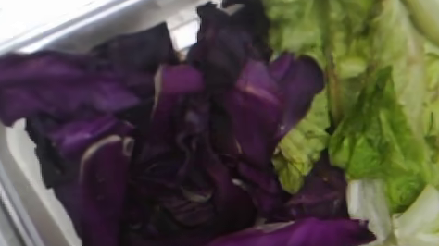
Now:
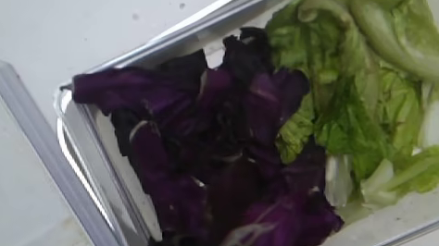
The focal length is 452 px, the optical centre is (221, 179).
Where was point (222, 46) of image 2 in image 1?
[196, 17]
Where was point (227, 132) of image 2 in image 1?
[202, 149]
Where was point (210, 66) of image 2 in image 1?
[177, 46]
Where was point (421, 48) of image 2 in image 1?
out of view
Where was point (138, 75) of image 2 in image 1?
[59, 63]
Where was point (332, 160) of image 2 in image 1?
[355, 186]
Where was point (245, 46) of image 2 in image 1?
[230, 18]
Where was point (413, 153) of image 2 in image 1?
out of view
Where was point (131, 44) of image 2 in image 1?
[59, 12]
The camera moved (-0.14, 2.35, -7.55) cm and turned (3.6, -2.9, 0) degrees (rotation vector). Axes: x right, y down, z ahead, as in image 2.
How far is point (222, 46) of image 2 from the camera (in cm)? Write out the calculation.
Match in image 1: (196, 17)
Lens distortion: small
With the camera's turn undone = (196, 17) rotated by (-3.6, 2.9, 0) degrees = (219, 49)
Parallax in x = 219 - 222 = -3 px, too small to triangulate
Depth by eye ≈ 24.8 cm
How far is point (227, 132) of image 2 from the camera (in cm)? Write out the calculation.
Match in image 1: (202, 149)
Lens distortion: small
With the camera's turn undone = (202, 149) rotated by (-3.6, 2.9, 0) degrees = (225, 177)
Parallax in y = 177 - 132 = 45 px
Pixels from centre = 177 - 179 = -2 px
Depth = (focal length * move down - pixels from centre * move ahead) / parallax = (452 * 2.35 - (-2) * (-7.55)) / 45 = (1062.2 - 15.1) / 45 = 1047.1 / 45 = 23.3 cm
